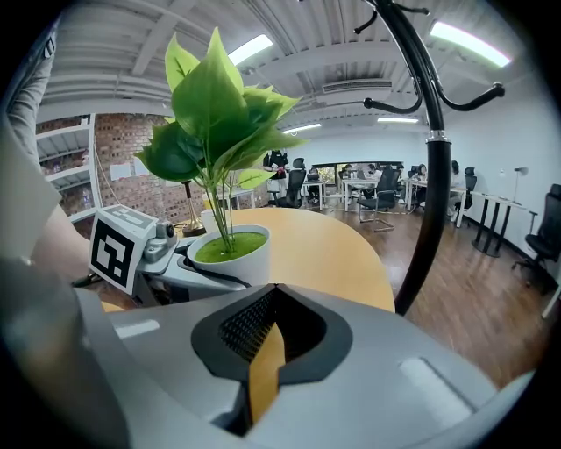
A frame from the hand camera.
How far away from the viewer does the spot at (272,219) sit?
Approximately 22.9 inches

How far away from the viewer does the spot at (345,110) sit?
Approximately 129.7 inches

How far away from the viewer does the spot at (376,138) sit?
Approximately 141.8 inches

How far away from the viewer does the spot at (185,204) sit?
Approximately 85.0 inches

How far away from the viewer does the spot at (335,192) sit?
Approximately 209.2 inches

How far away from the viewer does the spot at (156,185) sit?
Approximately 65.8 inches

